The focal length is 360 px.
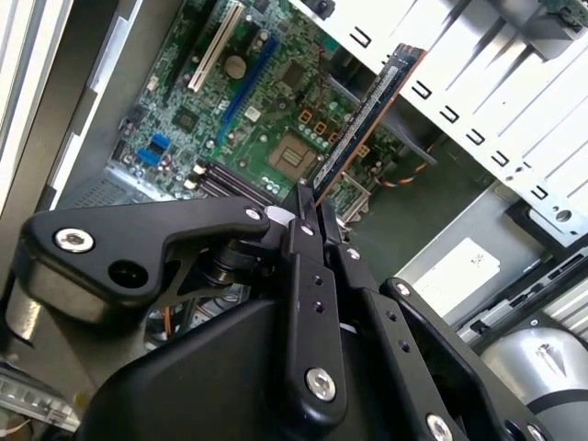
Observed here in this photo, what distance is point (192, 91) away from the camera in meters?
0.355

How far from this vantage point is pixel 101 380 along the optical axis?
61 millimetres

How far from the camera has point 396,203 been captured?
1.108 ft

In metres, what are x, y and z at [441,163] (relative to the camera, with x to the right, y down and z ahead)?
(0.126, -0.048, 0.307)

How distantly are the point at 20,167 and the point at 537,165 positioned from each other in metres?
0.470

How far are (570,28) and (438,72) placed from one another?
102mm

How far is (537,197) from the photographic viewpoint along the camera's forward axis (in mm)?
228

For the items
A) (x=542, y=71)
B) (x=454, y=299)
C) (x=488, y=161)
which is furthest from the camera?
(x=542, y=71)

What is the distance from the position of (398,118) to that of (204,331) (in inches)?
7.54

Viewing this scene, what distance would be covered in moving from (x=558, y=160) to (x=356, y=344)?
416 mm

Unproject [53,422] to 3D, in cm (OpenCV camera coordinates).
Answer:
(-45.3, 38.3, 68.1)

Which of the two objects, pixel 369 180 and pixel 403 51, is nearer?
pixel 403 51

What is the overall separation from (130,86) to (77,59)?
0.430 feet

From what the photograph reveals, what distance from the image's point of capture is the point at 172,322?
442mm

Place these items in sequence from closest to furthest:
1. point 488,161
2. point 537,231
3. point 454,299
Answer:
point 488,161
point 537,231
point 454,299

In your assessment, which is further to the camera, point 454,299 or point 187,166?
point 187,166

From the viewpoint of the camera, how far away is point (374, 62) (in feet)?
0.631

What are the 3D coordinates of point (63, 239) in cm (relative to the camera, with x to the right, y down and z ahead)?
(-4.1, 0.4, 6.5)

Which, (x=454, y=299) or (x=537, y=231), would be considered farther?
(x=454, y=299)

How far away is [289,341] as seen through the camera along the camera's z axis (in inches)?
2.74

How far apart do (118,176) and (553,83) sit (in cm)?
46.4

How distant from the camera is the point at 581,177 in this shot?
0.396 meters

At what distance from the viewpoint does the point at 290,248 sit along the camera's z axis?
10.4 cm
